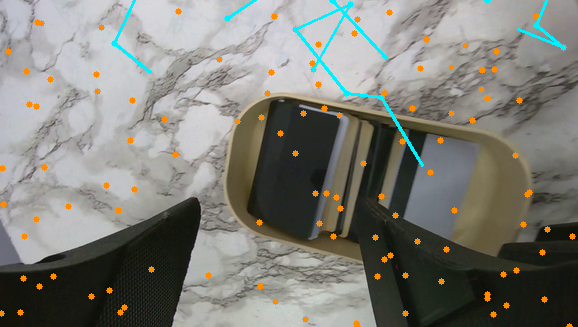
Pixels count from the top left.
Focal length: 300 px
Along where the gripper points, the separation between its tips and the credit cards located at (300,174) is 4 centimetres.
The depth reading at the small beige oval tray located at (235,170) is 21 centimetres.
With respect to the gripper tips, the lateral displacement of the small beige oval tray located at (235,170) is 3 centimetres left.
